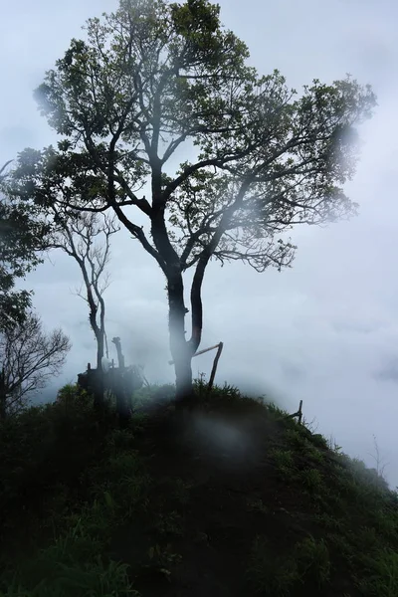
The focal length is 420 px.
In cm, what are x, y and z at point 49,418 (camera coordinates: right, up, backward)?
(-408, -326, -1154)

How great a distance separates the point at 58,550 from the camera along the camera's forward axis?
770 centimetres

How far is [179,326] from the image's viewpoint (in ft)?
46.2

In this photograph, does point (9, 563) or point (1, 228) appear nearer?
point (9, 563)

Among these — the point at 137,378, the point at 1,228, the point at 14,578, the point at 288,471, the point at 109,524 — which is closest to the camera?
the point at 14,578

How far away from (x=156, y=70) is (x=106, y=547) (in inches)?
506

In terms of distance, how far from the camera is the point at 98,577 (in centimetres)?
693

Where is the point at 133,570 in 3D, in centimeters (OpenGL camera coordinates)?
(-113, -472, -736)

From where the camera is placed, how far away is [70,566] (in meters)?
7.31

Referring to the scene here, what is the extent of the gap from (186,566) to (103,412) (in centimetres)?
589

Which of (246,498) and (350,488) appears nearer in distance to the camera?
(246,498)

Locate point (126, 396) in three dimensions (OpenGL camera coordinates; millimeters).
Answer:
(-2251, -3058, -13227)

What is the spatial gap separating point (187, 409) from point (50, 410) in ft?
13.6

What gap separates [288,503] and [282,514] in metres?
0.55

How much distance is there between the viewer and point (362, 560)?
8578 millimetres

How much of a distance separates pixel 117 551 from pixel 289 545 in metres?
3.36

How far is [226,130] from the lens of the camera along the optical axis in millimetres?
13914

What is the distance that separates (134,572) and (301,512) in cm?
424

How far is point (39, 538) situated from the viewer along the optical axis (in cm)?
837

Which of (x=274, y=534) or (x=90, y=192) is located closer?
(x=274, y=534)

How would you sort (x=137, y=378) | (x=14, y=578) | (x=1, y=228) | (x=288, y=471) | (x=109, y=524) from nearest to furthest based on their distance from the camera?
1. (x=14, y=578)
2. (x=109, y=524)
3. (x=288, y=471)
4. (x=1, y=228)
5. (x=137, y=378)

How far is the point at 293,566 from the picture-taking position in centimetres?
778

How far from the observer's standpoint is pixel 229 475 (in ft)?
35.0
